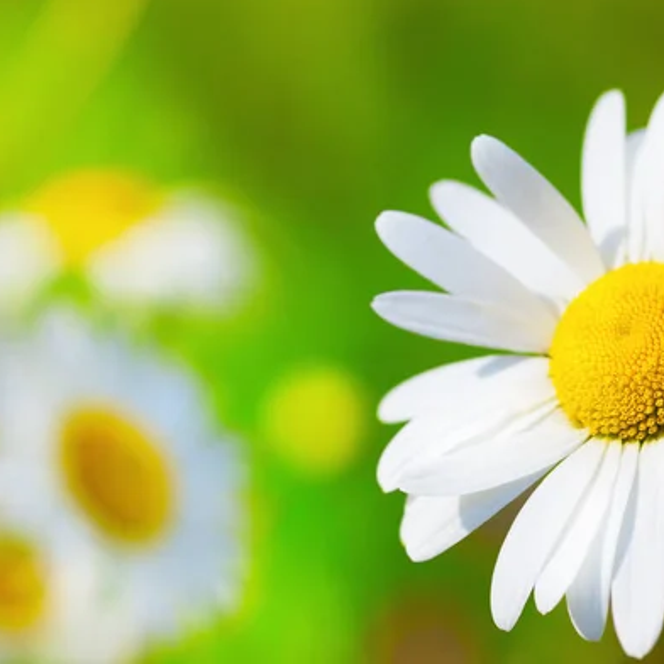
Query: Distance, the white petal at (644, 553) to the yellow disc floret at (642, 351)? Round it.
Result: 2 cm
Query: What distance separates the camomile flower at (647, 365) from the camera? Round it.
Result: 13 cm
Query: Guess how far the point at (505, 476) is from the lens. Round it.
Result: 13 cm
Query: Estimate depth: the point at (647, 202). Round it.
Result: 14 cm
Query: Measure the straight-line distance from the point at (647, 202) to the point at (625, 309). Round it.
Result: 1 cm
